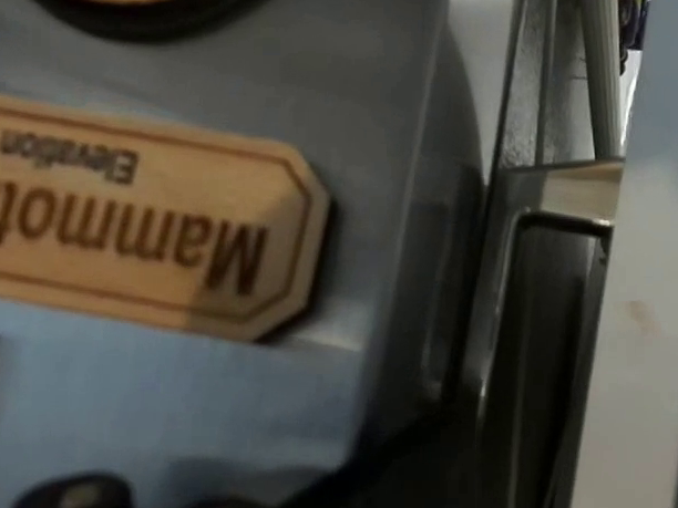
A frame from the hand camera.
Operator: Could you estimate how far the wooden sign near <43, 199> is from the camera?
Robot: 13.5 cm
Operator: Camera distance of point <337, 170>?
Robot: 13.4 cm
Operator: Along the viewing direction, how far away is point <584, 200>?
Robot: 17.7 cm
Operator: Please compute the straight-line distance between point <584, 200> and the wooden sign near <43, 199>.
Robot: 10.8 cm
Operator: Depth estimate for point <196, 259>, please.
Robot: 12.8 cm
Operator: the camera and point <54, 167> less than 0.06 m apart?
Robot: no
